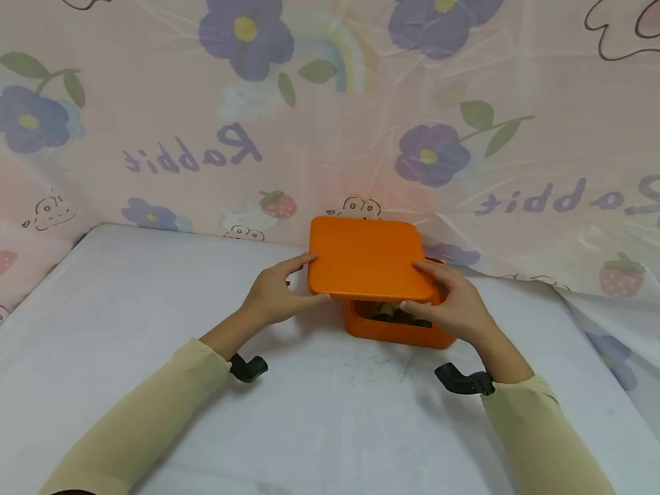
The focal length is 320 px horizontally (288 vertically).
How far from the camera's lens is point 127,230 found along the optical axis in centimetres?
65.9

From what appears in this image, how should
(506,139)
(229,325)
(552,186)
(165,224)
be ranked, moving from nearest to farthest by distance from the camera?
1. (229,325)
2. (506,139)
3. (552,186)
4. (165,224)

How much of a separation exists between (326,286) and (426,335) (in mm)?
184

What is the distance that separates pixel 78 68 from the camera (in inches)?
15.71

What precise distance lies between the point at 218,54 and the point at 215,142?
134mm

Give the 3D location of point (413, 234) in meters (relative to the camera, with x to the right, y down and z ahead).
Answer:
(0.142, -0.025, 0.572)

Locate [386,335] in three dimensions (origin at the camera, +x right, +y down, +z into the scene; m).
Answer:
(0.091, 0.163, 0.549)

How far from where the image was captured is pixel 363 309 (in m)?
0.557

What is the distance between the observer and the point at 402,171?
519 millimetres

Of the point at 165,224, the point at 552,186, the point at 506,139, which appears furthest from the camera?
the point at 165,224

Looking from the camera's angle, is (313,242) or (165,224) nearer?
(313,242)

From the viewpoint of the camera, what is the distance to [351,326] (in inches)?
21.58

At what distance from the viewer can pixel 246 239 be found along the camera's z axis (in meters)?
0.687

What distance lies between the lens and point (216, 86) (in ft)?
1.379

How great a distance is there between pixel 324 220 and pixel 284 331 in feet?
0.728

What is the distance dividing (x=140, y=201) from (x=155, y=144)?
176 millimetres

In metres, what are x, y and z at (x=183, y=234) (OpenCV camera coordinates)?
(-0.322, -0.032, 0.673)

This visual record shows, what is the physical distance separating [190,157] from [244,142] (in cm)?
9.7

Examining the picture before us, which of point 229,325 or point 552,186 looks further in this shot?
point 552,186

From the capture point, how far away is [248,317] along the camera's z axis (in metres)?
0.401

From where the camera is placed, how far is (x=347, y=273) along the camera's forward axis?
1.821 ft

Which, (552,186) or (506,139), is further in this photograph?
(552,186)

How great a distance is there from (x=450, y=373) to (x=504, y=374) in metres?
0.062
